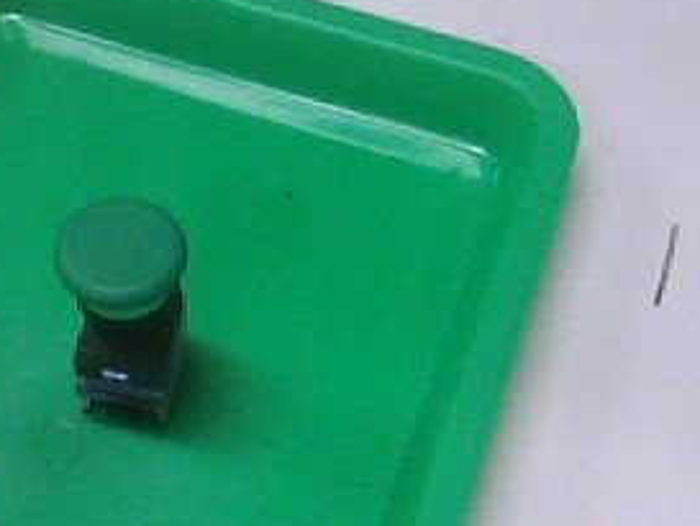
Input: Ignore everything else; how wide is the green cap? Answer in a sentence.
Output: It measures about 3.6cm.
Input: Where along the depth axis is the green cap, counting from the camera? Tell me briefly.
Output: Roughly 35.4cm from the viewpoint.
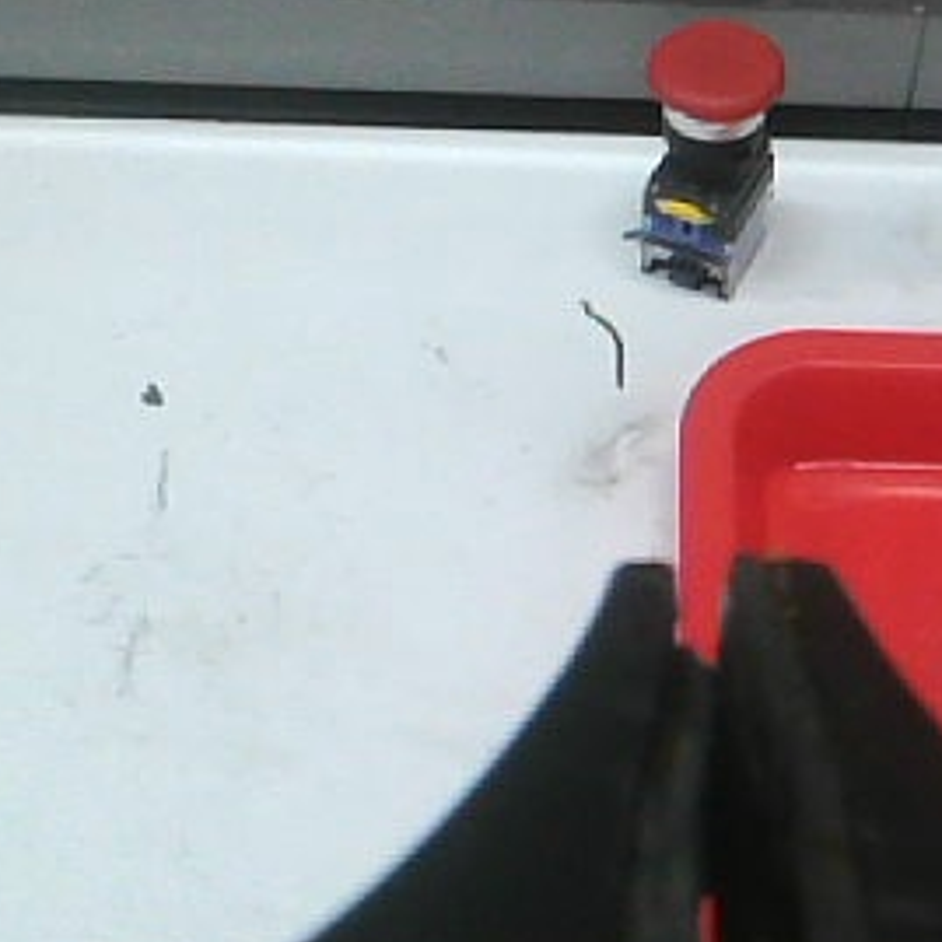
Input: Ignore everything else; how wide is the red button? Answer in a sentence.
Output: It measures about 3.6cm.
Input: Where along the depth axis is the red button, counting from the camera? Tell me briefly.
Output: Roughly 46.6cm from the viewpoint.
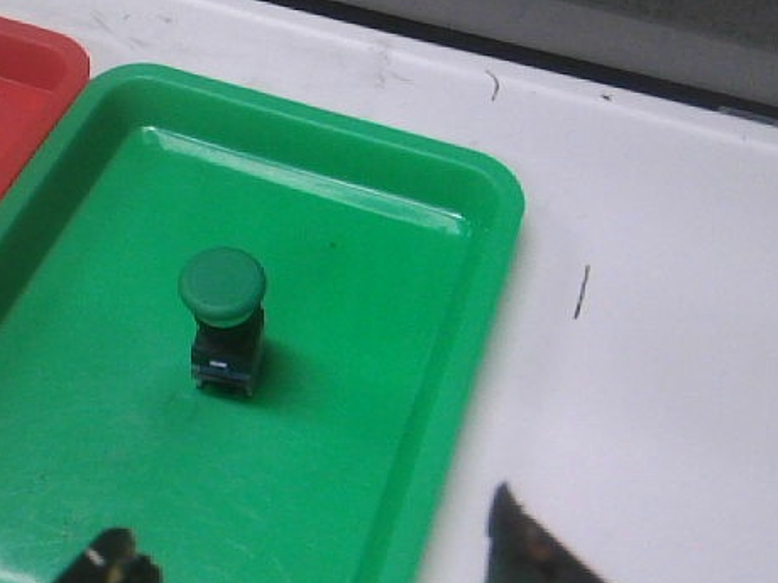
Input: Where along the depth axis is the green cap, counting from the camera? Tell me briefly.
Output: Roughly 35.4cm from the viewpoint.
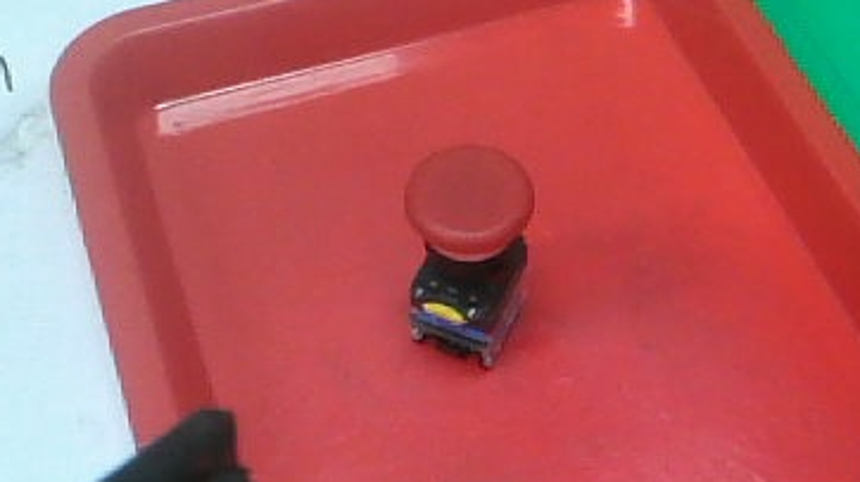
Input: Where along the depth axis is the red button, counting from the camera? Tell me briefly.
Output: Roughly 34.2cm from the viewpoint.
